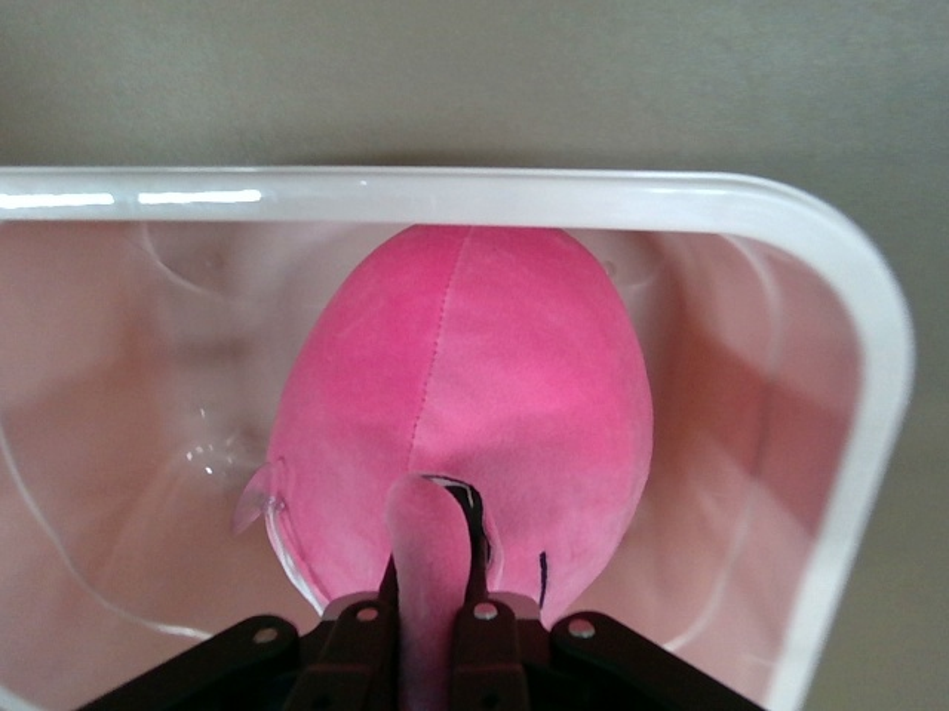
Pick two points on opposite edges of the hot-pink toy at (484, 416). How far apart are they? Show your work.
True size: about 14.2 cm
Opposite edges: (299, 587), (617, 296)
Size in pixels = sqrt((617 - 299)^2 + (587 - 296)^2) = 431 px
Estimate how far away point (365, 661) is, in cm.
9.7
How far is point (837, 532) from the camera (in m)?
0.168
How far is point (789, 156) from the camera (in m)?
0.258
